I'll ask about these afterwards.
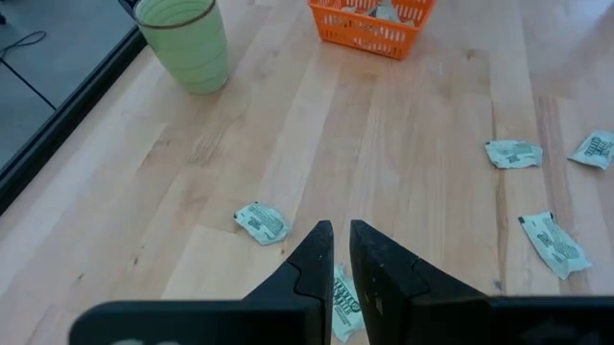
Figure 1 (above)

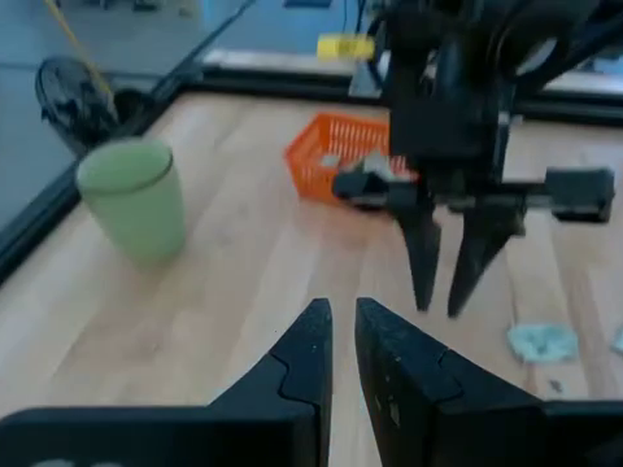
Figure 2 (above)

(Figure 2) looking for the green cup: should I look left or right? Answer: left
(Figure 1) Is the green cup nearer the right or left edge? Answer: left
